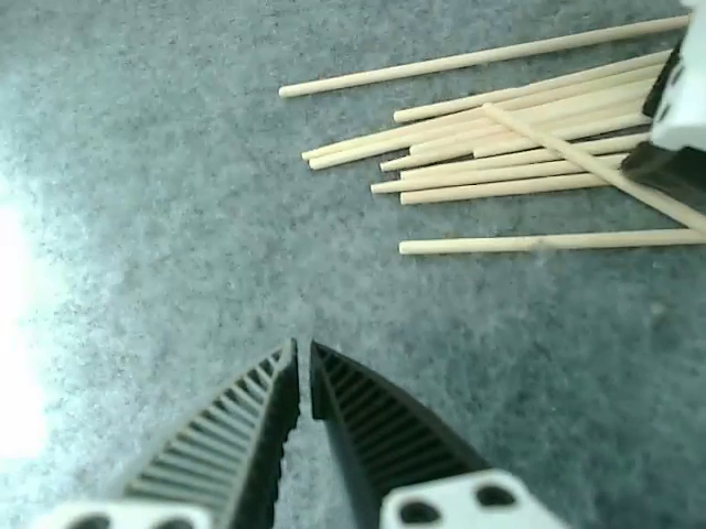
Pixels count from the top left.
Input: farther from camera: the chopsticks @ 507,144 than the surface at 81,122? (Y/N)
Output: N
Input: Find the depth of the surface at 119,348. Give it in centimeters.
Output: Looks like 21.5 centimeters.
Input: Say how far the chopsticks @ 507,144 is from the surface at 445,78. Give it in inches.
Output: Somewhere around 2.2 inches.
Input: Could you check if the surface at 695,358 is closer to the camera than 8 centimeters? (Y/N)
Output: N
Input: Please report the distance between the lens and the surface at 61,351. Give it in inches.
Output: Around 8.8 inches.
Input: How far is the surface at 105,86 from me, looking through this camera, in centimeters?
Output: Looks like 30.7 centimeters.
